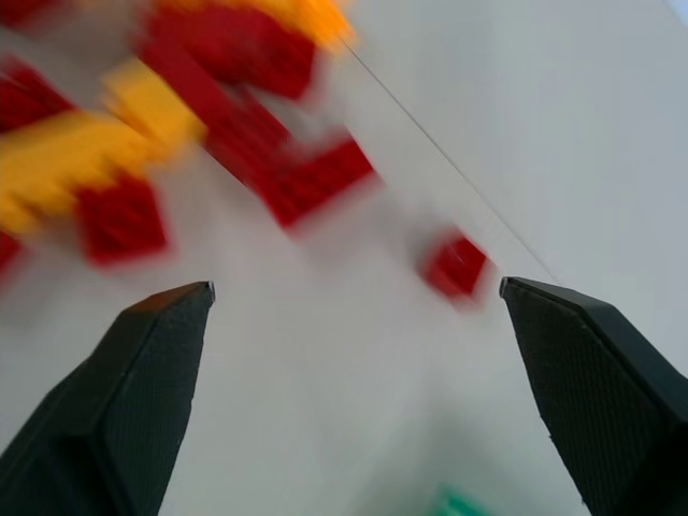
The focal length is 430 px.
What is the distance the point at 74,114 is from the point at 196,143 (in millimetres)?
53

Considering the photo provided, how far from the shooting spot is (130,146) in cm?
17.2

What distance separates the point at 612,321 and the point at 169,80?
7.37 inches

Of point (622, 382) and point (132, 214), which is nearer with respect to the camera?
point (622, 382)

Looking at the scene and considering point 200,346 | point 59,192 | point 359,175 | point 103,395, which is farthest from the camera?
point 359,175

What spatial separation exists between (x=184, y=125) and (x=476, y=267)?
0.559 feet

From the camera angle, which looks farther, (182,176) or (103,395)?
(182,176)

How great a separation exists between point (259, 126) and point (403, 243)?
10.0cm

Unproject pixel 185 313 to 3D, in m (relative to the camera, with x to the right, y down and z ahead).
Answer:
(-0.031, 0.011, 0.086)

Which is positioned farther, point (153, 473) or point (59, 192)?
point (59, 192)

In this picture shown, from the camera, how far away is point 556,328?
8.0 cm

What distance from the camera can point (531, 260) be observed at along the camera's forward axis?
28.7cm

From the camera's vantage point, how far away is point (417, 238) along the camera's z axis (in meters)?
0.25

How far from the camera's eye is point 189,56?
0.19 metres

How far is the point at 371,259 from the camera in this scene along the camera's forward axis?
23.0 cm

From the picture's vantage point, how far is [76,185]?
164 mm

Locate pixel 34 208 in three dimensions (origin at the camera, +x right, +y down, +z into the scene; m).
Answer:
(-0.115, -0.019, 0.160)

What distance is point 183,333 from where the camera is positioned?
0.09m

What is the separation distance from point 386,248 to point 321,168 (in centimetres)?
5.8

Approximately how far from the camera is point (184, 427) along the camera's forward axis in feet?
0.28

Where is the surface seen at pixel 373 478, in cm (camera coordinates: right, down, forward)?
(1.7, 10.7, 20.4)

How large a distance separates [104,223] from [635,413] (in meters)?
0.18

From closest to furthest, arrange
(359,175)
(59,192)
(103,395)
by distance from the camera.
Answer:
(103,395)
(59,192)
(359,175)
